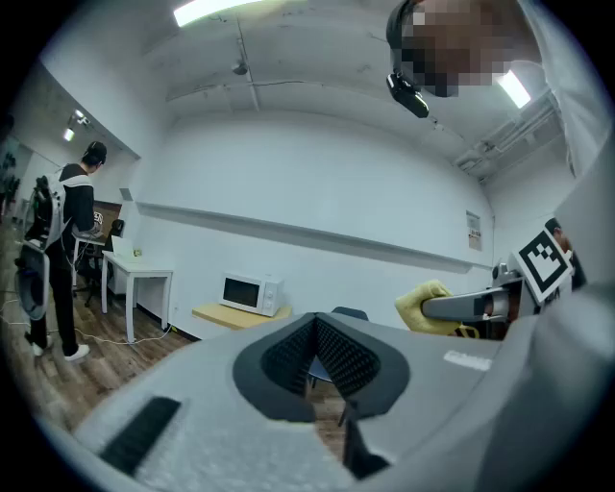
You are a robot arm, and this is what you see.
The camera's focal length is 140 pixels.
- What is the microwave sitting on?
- The microwave is on a pale yellowish wooden surface.
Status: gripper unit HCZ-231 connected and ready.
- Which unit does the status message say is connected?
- HCZ-231
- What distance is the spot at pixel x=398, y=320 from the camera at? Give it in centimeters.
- 142 centimeters.
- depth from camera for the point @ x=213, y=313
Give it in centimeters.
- 82 centimeters.
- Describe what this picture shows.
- A fisheye view past a gripper's jaws shows a white-walled room with a dark wood-look floor, some furniture and people wearing headgear.
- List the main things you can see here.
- A gripper, a microwave, a white table, a chair, a yellow item, a square black-and-white marker, ceiling lights and people.
